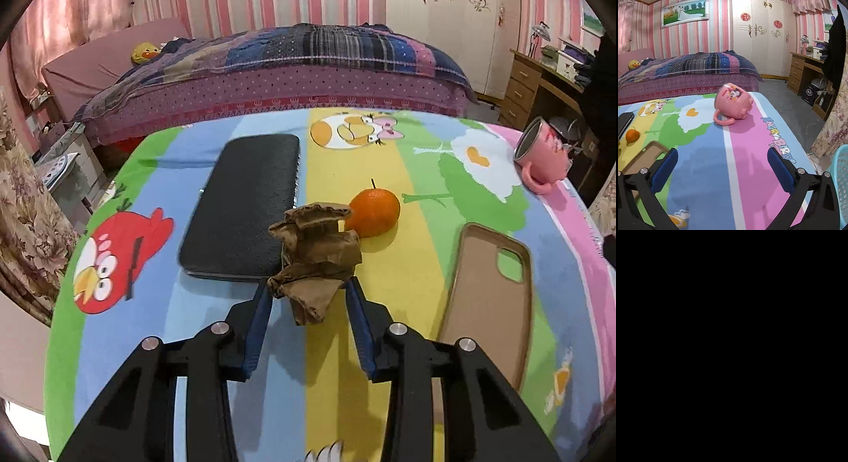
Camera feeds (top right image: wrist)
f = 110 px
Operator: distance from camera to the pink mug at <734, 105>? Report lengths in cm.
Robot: 23.2 cm.
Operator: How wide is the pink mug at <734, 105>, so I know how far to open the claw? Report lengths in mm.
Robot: 80 mm.
